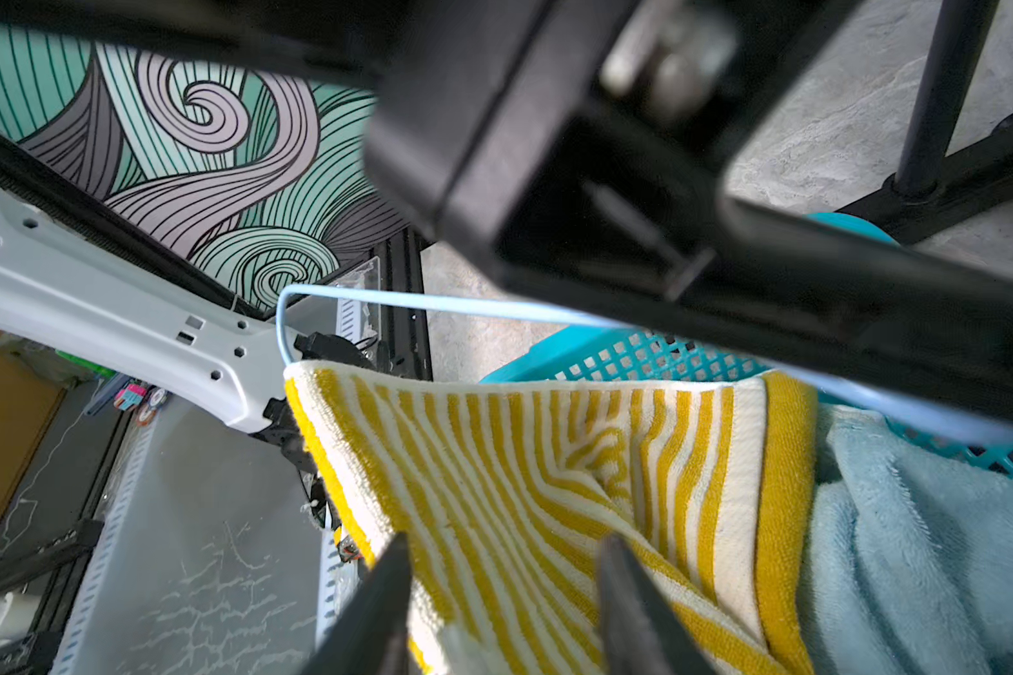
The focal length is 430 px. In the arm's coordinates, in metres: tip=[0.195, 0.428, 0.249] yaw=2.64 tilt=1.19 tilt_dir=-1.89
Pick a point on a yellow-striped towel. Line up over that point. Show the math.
Yellow-striped towel: at (507, 471)
Where the gripper would land: (666, 650)
Offset right in the picture ≈ -0.031 m
Offset up in the picture ≈ 0.049 m
Picture right, in the arm's axes = (cos(yaw), sin(yaw)) = (cos(2.64), sin(2.64)) = (-0.877, 0.481)
Picture up, in the arm's axes = (-sin(yaw), cos(yaw)) = (-0.481, -0.877)
Move = offset right × picture right + offset up × picture up = -0.031 × (-0.877, 0.481) + 0.049 × (-0.481, -0.877) = (0.004, -0.058) m
Target = tip + move = (0.195, 0.428) + (0.004, -0.058) = (0.199, 0.370) m
Length of the move = √(0.004² + (-0.058)²) = 0.058 m
Lined up to begin with (within 0.02 m)? 0.058 ≥ 0.02, so no
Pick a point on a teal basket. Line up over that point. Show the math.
Teal basket: at (580, 353)
Where the gripper would land: (666, 650)
Offset right in the picture ≈ -0.006 m
Offset up in the picture ≈ 0.140 m
Picture right, in the arm's axes = (cos(yaw), sin(yaw)) = (cos(2.64), sin(2.64)) = (-0.877, 0.481)
Picture up, in the arm's axes = (-sin(yaw), cos(yaw)) = (-0.481, -0.877)
Move = offset right × picture right + offset up × picture up = -0.006 × (-0.877, 0.481) + 0.140 × (-0.481, -0.877) = (-0.062, -0.126) m
Target = tip + move = (0.195, 0.428) + (-0.062, -0.126) = (0.133, 0.302) m
Length of the move = √((-0.062)² + (-0.126)²) = 0.140 m
Lined up to begin with (within 0.02 m)? 0.140 ≥ 0.02, so no
